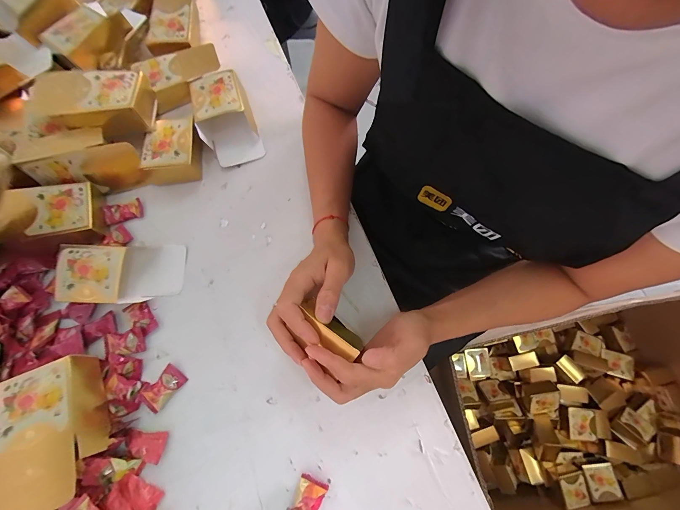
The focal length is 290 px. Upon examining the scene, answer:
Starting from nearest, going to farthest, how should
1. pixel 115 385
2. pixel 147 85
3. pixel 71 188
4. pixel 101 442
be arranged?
pixel 101 442, pixel 115 385, pixel 71 188, pixel 147 85

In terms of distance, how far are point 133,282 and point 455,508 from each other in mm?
469

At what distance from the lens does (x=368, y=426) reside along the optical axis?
1.077 ft

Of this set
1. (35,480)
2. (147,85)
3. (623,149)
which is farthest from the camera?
(147,85)

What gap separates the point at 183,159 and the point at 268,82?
8.04 inches

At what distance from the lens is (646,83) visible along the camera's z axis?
0.496 feet

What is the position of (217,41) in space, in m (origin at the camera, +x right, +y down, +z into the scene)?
(-0.214, -0.373, 0.512)

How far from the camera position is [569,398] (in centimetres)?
85.8

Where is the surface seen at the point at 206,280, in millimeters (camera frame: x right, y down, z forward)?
(-178, 34, 390)

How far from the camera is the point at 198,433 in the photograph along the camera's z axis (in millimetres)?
340

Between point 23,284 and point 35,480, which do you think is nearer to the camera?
point 35,480

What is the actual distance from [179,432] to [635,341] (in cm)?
126.6

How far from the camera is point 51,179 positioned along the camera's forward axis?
39.4 cm

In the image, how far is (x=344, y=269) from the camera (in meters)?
0.291

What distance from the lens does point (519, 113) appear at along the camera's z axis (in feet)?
0.656

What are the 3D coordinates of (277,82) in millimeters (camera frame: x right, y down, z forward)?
(-104, -286, 485)

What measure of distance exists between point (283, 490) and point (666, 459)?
3.656 feet

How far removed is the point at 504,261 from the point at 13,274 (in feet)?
2.206

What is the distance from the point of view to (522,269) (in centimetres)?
35.3

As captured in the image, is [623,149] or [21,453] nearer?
[623,149]

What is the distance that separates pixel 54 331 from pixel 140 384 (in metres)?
0.139

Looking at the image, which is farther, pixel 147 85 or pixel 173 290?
pixel 147 85

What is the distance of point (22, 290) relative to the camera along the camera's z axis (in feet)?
1.270
